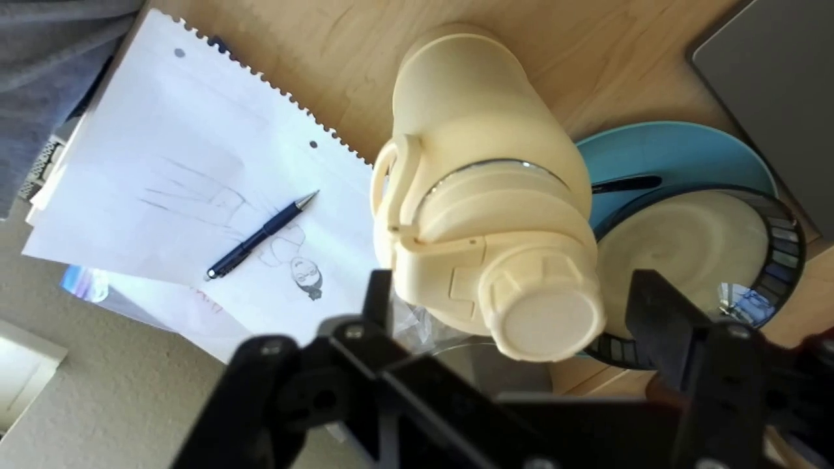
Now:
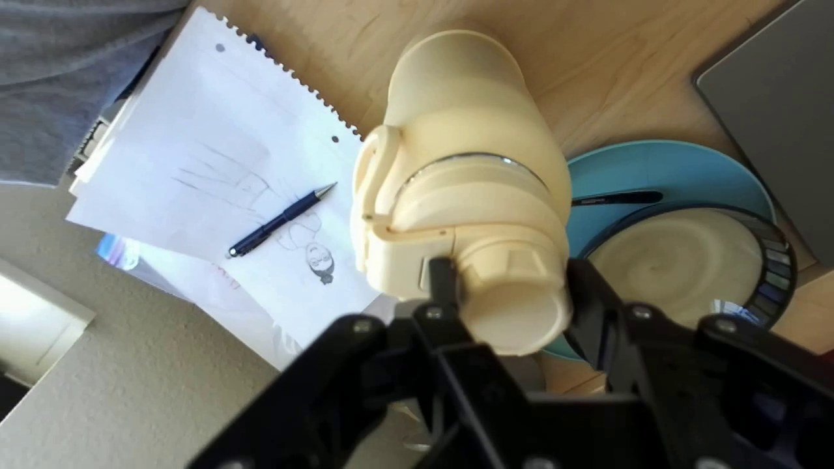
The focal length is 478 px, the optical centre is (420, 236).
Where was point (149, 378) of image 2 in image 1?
[132, 415]
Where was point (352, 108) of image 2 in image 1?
[329, 109]
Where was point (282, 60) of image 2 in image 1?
[249, 63]
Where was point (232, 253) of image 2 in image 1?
[210, 274]
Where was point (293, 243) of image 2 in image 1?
[276, 259]
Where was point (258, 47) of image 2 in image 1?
[221, 49]
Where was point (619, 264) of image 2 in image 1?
[620, 254]
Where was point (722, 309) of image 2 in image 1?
[730, 292]
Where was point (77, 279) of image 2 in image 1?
[44, 315]
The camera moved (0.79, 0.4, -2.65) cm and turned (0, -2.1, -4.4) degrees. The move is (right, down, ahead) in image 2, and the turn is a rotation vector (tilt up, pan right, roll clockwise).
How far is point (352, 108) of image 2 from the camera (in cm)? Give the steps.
Same point in image 1: (329, 109)
Lens distortion: small
Without the rotation = (329, 109) rotated by (0, 2.1, 4.4) degrees = (357, 104)
Parallax in x = 357 − 352 = 5 px, too small to triangulate
Depth by eye ≈ 41.3 cm
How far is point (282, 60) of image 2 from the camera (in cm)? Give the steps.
Same point in image 1: (249, 63)
Lens distortion: small
Without the rotation = (249, 63) rotated by (0, 2.1, 4.4) degrees = (282, 53)
Parallax in y = 53 − 60 = -7 px, too small to triangulate
Depth by eye ≈ 39.5 cm
